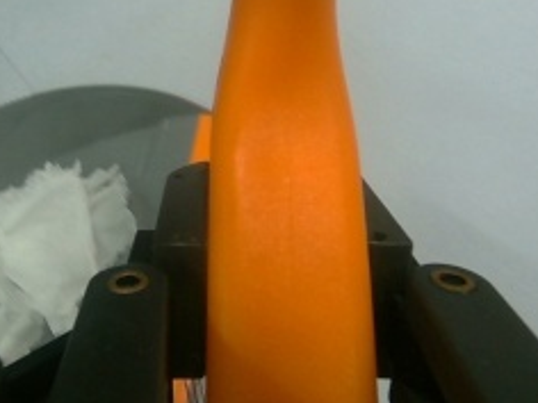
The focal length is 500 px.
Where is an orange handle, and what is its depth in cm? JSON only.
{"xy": [292, 397], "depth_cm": 6.6}
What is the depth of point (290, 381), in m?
0.067
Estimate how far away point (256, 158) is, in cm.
7.8
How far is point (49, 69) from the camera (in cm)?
31.9
